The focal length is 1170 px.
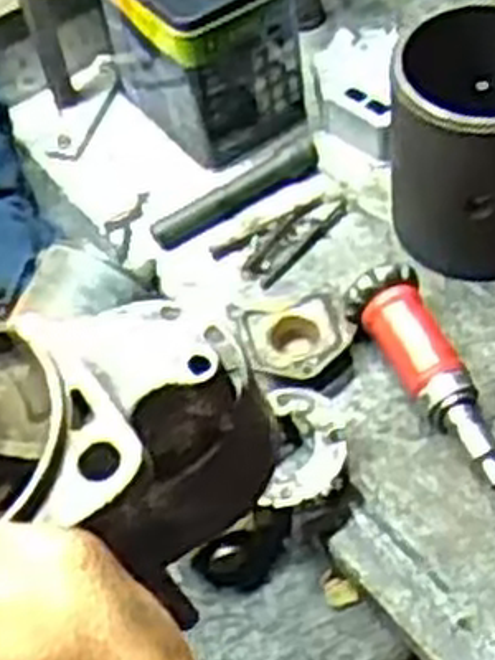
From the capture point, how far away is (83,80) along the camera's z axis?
0.962m

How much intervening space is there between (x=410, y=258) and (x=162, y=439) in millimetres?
429

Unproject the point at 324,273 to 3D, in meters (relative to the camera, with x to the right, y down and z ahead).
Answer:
(0.051, -0.037, 0.787)

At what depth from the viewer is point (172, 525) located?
15.86 inches

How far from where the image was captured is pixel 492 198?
0.725 meters

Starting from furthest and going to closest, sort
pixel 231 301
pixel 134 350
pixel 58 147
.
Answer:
pixel 58 147 > pixel 231 301 > pixel 134 350

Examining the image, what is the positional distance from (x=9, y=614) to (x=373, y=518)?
1.457 ft

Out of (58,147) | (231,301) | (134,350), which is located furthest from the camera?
(58,147)

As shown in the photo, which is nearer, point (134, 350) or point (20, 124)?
point (134, 350)

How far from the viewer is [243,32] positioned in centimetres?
79.8

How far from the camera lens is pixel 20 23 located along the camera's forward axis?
89.6cm

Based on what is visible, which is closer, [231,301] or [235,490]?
[235,490]

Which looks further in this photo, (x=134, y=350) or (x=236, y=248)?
(x=236, y=248)

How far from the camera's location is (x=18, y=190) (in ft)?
2.764

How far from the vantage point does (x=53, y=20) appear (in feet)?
2.990

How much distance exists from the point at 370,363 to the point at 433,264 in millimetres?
87

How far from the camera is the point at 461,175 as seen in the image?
2.331 ft

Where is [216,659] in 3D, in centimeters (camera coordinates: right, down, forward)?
(-1.8, 18.7, 65.6)

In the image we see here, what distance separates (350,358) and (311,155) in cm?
18.7

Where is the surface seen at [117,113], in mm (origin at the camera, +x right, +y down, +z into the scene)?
(-96, -162, 927)

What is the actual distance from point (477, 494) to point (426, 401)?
2.45 inches

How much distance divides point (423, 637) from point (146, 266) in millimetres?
316

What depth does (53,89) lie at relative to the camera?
92.5cm
